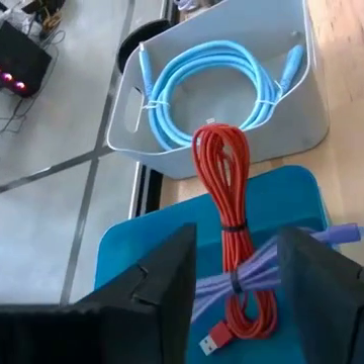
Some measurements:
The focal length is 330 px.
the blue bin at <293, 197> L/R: right
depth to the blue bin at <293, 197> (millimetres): 220
